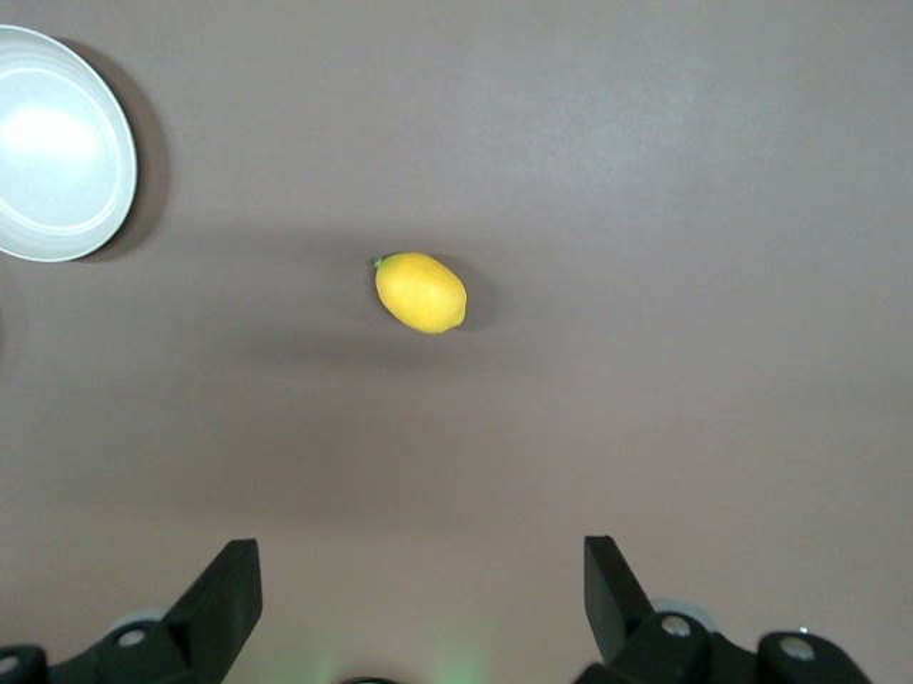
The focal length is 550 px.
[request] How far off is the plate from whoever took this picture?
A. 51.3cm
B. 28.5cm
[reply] A
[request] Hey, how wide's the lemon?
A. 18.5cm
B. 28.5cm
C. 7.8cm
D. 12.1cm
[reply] C
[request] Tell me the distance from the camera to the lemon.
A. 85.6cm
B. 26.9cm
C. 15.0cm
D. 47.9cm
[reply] D
